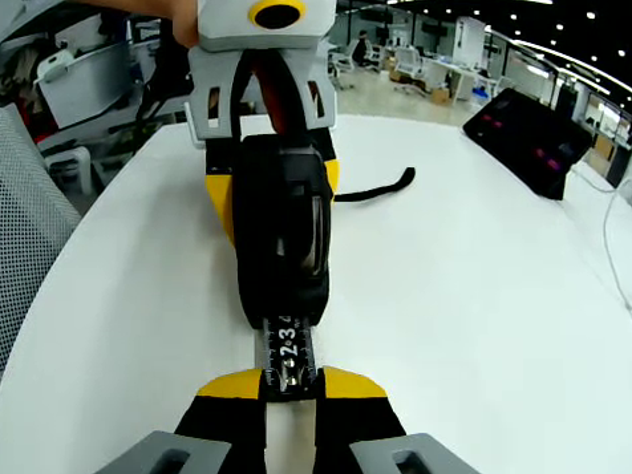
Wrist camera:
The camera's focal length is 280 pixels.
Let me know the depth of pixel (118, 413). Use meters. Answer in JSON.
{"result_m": 0.097}
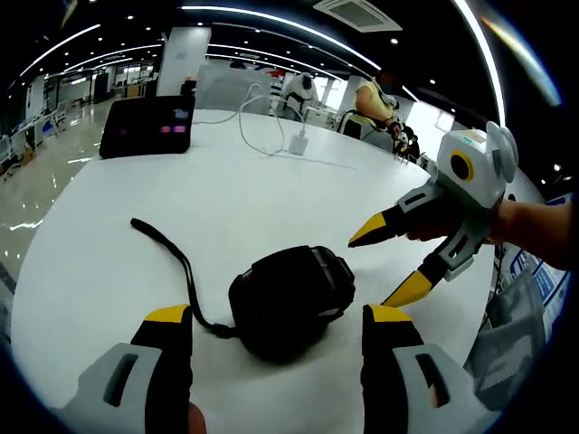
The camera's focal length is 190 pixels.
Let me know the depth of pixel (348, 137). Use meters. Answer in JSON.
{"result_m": 1.193}
